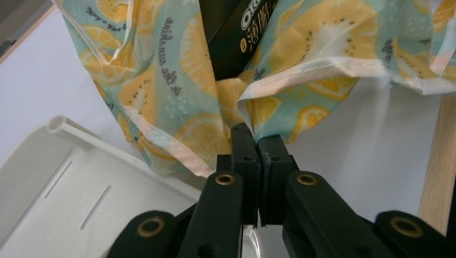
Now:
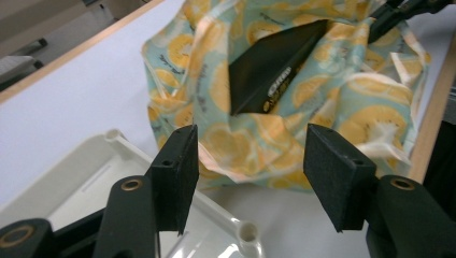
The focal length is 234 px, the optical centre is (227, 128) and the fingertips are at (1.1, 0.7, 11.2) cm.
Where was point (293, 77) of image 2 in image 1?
[273, 4]
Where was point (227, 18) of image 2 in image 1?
out of view
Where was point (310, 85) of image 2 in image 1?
[293, 9]
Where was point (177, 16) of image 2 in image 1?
out of view
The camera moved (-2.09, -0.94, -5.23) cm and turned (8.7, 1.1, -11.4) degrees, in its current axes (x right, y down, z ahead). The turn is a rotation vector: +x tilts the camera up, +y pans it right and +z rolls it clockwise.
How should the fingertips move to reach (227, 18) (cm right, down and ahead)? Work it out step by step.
In image 1: out of view, so can't triangulate
Estimated depth ≈ 22.2 cm
Right of the camera = (x - centre x) * depth / focal length = (227 - 227) * 22.2 / 234 = 0.0 cm
Down from the camera = (y - centre y) * depth / focal length = (18 - 128) * 22.2 / 234 = -10.4 cm
From the fingertips = (right, down, depth) - fingertips = (0.0, -10.4, 22.2) - (1.1, 0.7, 11.2) = (-1.1, -11.1, 11.0) cm
Between the fingers? no
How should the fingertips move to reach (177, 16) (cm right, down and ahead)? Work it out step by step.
In image 1: out of view, so can't triangulate
Estimated depth ≈ 24.7 cm
Right of the camera = (x - centre x) * depth / focal length = (177 - 227) * 24.7 / 234 = -5.3 cm
Down from the camera = (y - centre y) * depth / focal length = (16 - 128) * 24.7 / 234 = -11.8 cm
From the fingertips = (right, down, depth) - fingertips = (-5.3, -11.8, 24.7) - (1.1, 0.7, 11.2) = (-6.4, -12.5, 13.5) cm
Between the fingers? no
